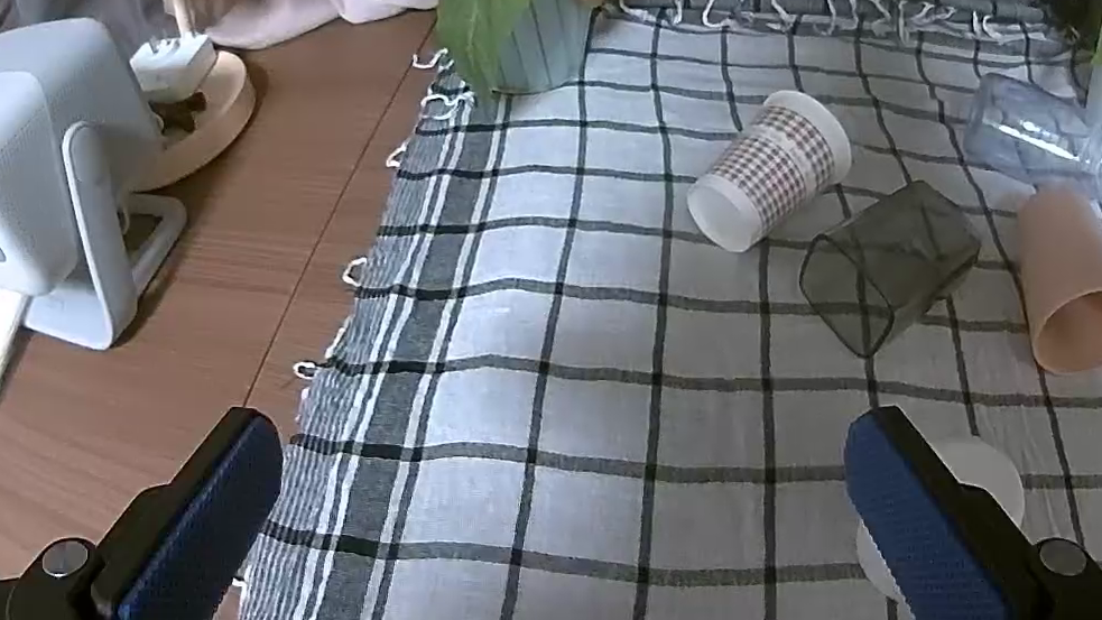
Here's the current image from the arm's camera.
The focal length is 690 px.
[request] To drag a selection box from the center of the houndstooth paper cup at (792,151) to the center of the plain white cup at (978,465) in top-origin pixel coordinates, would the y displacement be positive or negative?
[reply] positive
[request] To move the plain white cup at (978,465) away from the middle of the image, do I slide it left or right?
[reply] right
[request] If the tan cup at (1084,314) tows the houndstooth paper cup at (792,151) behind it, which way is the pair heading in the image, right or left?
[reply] right
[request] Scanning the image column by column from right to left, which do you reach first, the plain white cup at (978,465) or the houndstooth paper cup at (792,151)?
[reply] the plain white cup
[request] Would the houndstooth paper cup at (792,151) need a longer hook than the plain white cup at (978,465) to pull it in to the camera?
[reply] yes
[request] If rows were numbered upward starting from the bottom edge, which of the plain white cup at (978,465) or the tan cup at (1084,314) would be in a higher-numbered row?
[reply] the tan cup
